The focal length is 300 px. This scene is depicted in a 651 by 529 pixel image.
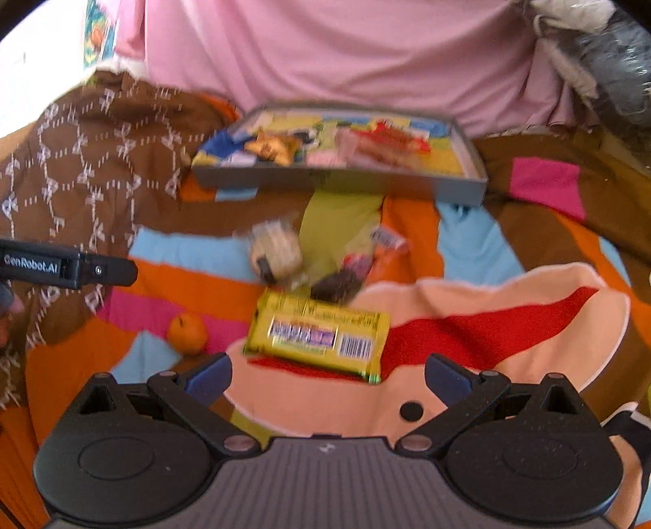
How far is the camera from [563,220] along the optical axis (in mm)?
227

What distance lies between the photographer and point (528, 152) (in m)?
0.296

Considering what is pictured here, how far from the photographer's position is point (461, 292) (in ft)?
0.758

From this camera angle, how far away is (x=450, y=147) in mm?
406

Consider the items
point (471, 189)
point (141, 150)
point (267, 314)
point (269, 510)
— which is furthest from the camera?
point (141, 150)

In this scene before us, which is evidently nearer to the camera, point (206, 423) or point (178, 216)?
point (206, 423)

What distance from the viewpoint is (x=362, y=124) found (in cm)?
45.9

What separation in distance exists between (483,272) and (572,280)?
0.084 metres

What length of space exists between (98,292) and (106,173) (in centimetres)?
17.8

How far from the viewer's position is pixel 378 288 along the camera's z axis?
9.95 inches

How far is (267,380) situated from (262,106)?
47.5 centimetres

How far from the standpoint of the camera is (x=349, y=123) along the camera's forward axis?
0.464 meters

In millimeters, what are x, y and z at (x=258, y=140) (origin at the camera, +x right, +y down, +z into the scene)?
(-86, -174, 336)

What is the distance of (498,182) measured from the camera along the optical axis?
28.1cm

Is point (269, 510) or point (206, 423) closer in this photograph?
point (269, 510)

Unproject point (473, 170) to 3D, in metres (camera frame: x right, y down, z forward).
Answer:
(0.180, -0.138, 0.325)

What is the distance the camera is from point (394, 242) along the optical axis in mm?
270

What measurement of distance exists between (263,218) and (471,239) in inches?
8.39

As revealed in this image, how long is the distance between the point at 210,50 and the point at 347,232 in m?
0.463

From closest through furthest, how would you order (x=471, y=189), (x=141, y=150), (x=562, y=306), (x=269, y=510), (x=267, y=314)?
1. (x=269, y=510)
2. (x=562, y=306)
3. (x=267, y=314)
4. (x=471, y=189)
5. (x=141, y=150)

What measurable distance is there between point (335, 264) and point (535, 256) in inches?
7.18

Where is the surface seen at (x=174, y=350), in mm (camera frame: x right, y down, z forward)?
(-128, 56, 223)
